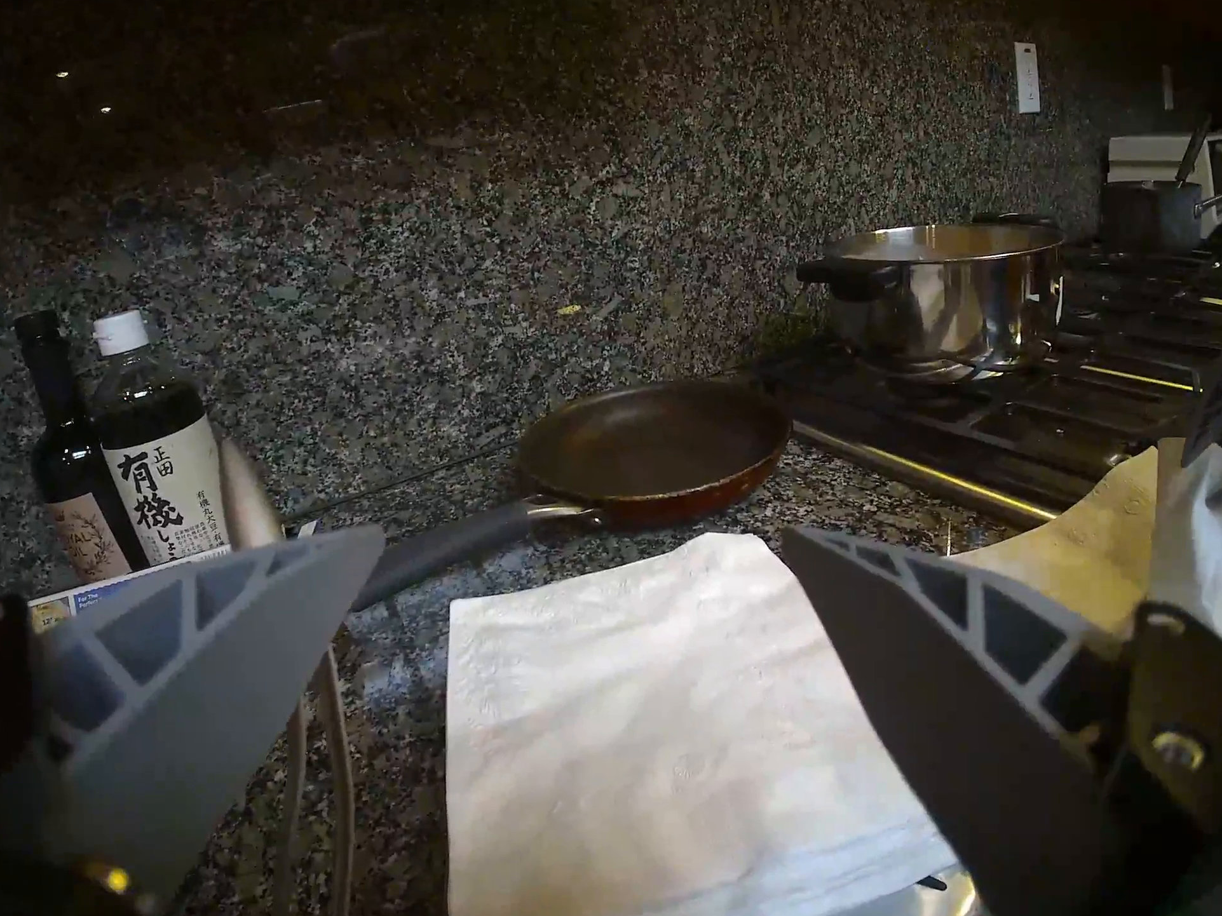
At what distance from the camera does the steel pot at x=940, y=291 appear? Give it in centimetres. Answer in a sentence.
The range from the camera to the steel pot at x=940, y=291 is 46.6 centimetres.
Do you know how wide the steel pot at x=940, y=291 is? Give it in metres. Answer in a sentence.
Side to side, the width of the steel pot at x=940, y=291 is about 0.191 metres.
